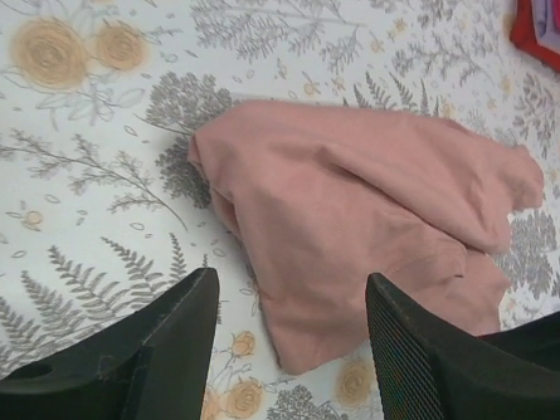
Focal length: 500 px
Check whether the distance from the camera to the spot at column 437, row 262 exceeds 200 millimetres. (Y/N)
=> Y
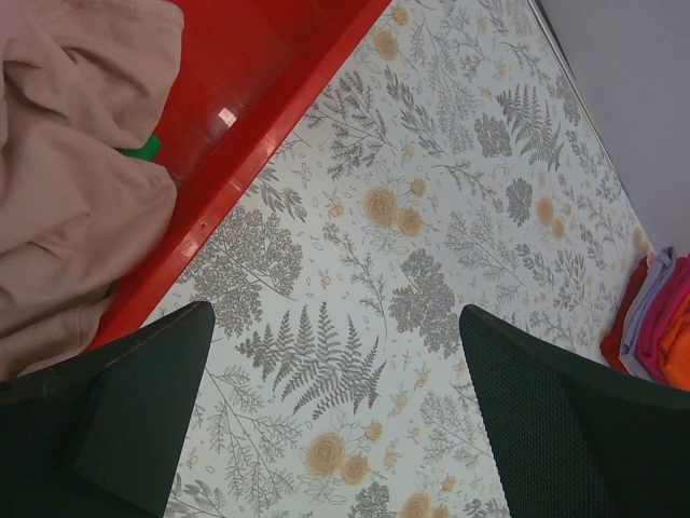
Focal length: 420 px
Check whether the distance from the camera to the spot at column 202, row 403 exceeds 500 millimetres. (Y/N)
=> N
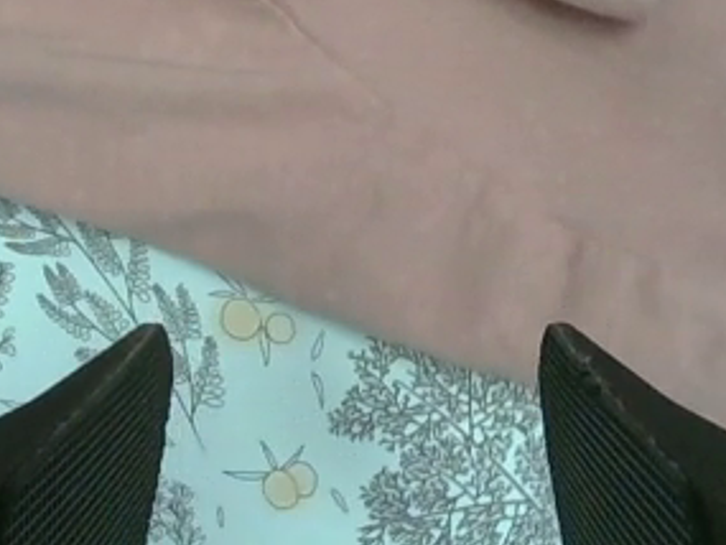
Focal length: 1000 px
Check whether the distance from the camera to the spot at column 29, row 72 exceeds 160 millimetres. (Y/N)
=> Y
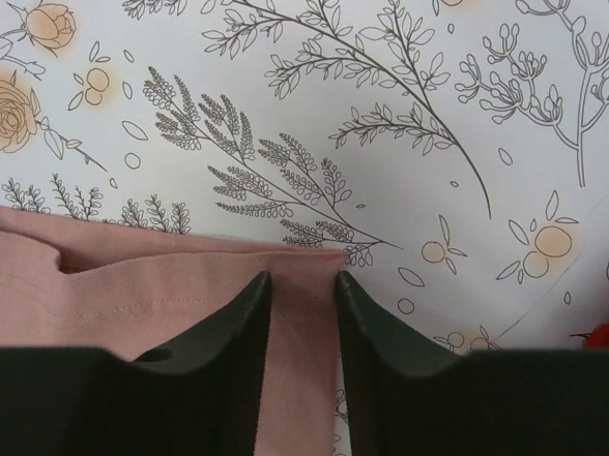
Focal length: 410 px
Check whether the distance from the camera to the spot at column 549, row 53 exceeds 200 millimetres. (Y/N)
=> N
